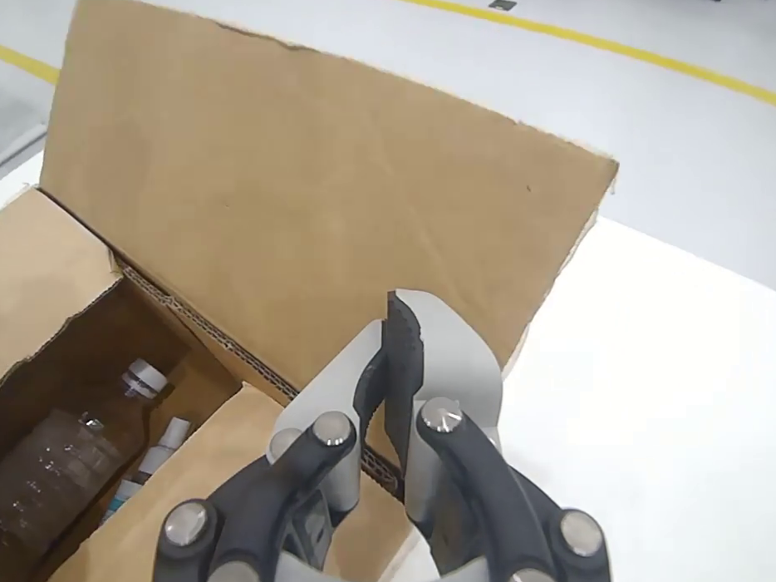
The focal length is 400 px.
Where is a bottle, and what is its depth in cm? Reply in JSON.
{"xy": [80, 449], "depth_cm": 28.4}
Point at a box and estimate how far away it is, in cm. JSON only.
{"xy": [235, 199], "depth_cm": 17.7}
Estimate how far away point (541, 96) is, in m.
1.509
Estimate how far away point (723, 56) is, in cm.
157.8
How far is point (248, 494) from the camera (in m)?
0.071
